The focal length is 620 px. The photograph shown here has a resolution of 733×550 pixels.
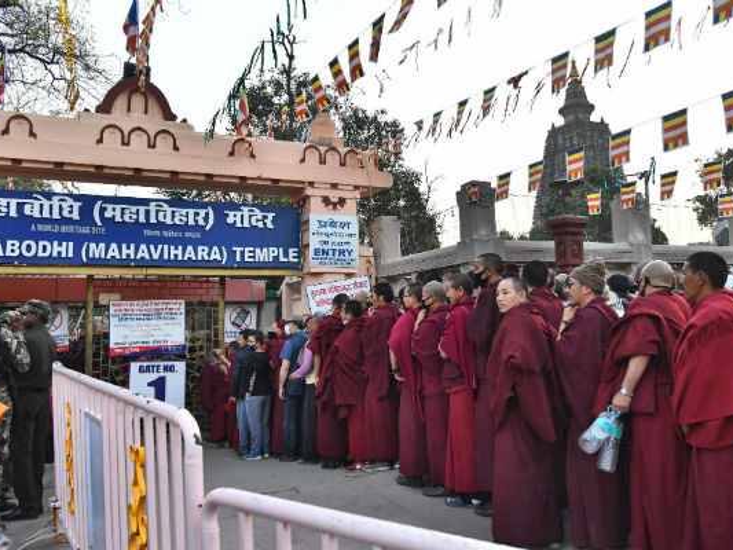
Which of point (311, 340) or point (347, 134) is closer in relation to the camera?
point (311, 340)

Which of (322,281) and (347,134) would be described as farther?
(347,134)

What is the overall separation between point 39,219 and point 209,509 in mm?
6371

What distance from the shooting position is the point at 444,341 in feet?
16.3

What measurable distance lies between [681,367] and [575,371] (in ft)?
2.27

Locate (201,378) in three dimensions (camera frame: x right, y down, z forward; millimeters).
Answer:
(-2236, 1406, 8433)

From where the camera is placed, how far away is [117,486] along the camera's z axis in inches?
116

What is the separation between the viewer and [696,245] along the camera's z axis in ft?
50.9

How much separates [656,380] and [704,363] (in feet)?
1.29

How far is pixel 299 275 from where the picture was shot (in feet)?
28.5

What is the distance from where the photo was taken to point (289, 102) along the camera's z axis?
19643mm

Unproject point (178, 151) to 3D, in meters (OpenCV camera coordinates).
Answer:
(-2.34, -1.53, 7.73)

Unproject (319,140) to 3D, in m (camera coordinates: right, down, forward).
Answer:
(-0.67, -1.93, 8.97)

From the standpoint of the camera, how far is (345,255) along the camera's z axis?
8.55m

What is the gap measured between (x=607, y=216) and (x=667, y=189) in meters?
19.9

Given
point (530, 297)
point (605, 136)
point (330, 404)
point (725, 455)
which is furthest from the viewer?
point (605, 136)

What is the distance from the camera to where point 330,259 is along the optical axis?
8.44 m

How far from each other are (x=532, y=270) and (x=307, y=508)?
12.1ft

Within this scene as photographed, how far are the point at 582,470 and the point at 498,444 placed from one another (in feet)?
1.71

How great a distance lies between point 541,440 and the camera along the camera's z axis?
3.98 m

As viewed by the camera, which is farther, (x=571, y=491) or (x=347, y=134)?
(x=347, y=134)

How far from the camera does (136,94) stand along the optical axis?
7.78 metres

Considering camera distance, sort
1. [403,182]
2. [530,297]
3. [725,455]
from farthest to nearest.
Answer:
[403,182] > [530,297] > [725,455]
